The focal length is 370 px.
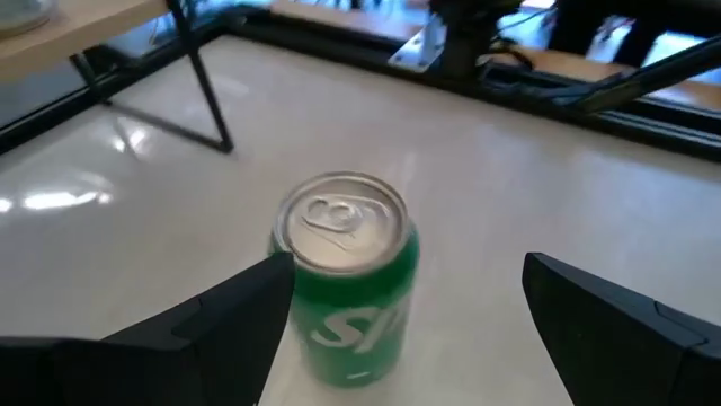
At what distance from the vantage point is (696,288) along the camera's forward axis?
260 mm

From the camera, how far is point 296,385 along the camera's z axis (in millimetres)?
219

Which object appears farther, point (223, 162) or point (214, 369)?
point (223, 162)

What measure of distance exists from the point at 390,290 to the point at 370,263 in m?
0.01

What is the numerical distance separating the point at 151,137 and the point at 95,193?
84mm

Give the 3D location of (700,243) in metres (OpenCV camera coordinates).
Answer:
(0.267, 0.029, 0.286)

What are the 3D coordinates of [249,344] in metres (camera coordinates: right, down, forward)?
(-0.025, 0.030, 0.078)

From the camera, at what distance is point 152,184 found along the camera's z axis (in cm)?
33.5

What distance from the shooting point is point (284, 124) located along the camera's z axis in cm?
39.5

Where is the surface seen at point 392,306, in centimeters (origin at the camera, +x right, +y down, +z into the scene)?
(1.1, 3.9, 14.3)

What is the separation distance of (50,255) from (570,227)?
416 mm

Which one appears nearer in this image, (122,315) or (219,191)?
(122,315)

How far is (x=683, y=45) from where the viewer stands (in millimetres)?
511

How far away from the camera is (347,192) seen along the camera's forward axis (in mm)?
146

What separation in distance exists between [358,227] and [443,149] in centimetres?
25.0

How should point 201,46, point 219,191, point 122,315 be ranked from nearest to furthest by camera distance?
1. point 122,315
2. point 219,191
3. point 201,46

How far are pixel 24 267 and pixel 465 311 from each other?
1.083ft

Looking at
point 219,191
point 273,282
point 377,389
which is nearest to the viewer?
point 273,282

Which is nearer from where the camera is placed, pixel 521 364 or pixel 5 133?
pixel 521 364

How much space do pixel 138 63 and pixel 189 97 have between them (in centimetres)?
9.6

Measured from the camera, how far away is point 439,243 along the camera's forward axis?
0.947ft

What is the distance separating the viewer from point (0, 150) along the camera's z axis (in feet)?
1.18

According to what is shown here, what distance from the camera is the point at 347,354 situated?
0.17m
